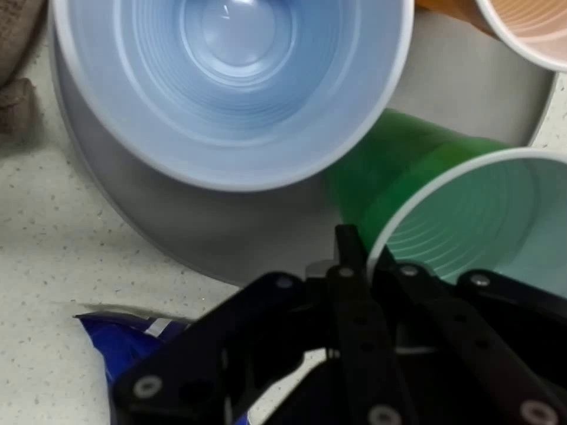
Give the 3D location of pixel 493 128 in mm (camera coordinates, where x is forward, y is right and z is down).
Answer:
(261, 125, -50)

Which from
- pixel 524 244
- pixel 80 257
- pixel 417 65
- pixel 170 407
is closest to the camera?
pixel 170 407

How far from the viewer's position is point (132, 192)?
247 mm

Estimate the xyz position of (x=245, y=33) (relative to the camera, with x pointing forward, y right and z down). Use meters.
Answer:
(0.223, -0.020, -0.092)

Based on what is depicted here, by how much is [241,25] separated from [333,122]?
0.113 meters

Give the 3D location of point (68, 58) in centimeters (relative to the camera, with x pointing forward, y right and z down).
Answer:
(11.0, -5.5, -3.9)

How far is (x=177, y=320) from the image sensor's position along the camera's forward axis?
294mm

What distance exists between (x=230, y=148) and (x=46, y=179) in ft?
0.488

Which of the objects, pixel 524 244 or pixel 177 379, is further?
pixel 524 244

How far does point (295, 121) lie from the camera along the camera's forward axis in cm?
15.8

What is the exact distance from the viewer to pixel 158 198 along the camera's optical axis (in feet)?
0.826

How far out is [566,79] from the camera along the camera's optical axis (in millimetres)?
259

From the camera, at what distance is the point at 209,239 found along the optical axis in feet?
0.879

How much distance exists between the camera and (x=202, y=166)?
0.453 ft

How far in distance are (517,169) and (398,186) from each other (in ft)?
0.180

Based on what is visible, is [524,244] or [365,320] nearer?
[365,320]

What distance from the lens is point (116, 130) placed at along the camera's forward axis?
0.393 ft

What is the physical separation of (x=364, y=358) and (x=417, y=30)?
0.667 ft

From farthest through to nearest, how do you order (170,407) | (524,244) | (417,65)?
(417,65), (524,244), (170,407)

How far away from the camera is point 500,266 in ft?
0.588

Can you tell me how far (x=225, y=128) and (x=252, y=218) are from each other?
104mm

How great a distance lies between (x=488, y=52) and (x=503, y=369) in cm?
21.4
